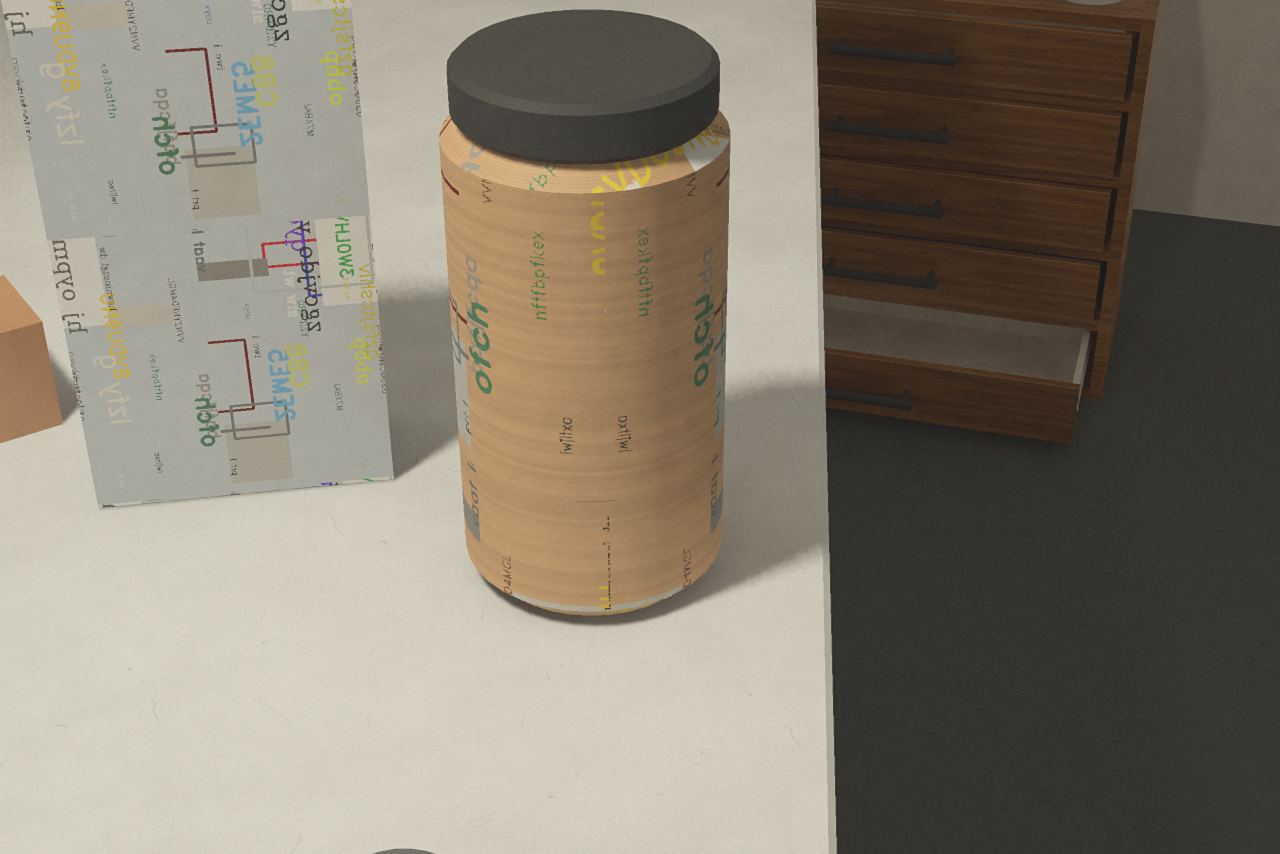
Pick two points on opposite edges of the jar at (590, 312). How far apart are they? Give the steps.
Real size ≈ 7.0 cm
Edge pixels: (450, 312), (726, 312)
Apparent size = 726 − 450 = 276 px
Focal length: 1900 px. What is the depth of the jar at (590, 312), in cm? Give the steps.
Distance from the camera = focal length × real size ÷ apparent size = 1900 × 7.0 ÷ 276 = 48.2 cm
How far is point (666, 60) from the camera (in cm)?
45.5
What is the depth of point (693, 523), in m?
0.50
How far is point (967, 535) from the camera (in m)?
2.11
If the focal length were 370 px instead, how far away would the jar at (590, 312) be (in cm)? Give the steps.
Distance from the camera = focal length × real size ÷ apparent size = 370 × 7.0 ÷ 276 = 9.4 cm
